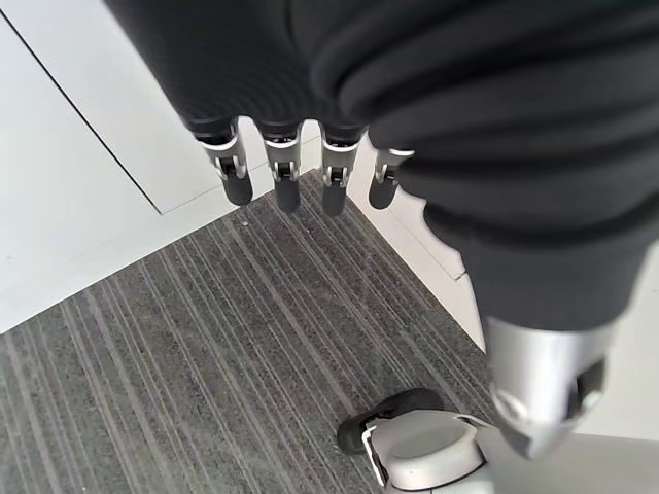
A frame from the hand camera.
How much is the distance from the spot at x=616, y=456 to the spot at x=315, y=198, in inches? 25.5 in
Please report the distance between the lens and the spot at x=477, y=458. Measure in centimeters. 23.0 cm
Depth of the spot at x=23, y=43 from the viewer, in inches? 12.8 in
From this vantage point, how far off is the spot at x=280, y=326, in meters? 0.624 m
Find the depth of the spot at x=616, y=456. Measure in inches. 7.0 in
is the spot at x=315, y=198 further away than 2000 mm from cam no
